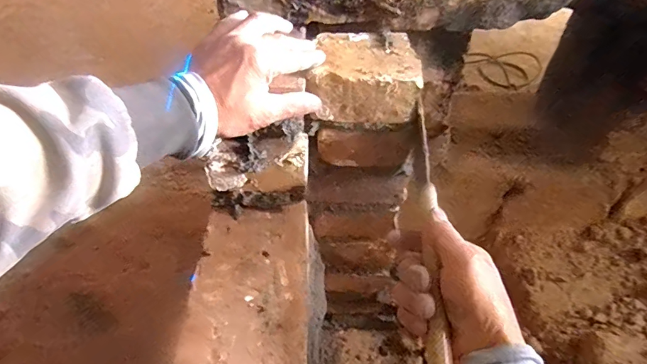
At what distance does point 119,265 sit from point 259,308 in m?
0.586

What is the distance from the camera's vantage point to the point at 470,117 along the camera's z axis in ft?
2.560

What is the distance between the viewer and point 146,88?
1.127ft

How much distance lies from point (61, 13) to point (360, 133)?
1746 millimetres

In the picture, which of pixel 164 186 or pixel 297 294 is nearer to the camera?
pixel 297 294

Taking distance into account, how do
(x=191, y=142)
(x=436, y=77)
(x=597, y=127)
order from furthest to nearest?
(x=597, y=127) → (x=436, y=77) → (x=191, y=142)

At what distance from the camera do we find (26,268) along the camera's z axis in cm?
83.7

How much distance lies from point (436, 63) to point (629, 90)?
0.970 feet

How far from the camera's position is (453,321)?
320 mm

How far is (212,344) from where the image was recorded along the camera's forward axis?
34.8 centimetres

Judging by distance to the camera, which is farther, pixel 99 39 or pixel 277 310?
pixel 99 39

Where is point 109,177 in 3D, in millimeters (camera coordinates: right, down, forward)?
(-162, -4, 317)

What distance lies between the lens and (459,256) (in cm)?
32.5

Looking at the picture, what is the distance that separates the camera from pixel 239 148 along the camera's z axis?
1.458 feet

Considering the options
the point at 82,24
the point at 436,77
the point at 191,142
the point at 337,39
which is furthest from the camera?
the point at 82,24

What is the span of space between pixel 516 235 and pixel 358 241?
0.328 meters

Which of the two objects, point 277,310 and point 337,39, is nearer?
point 277,310

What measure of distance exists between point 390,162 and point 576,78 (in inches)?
16.13

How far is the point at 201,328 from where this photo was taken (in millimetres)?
362

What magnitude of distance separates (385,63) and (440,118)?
0.707 feet

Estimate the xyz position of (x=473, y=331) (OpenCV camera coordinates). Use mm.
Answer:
(112, 111, 311)

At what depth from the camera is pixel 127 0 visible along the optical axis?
171.3 centimetres

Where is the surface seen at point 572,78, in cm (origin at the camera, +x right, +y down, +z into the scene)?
(41.3, -17.2, 69.6)
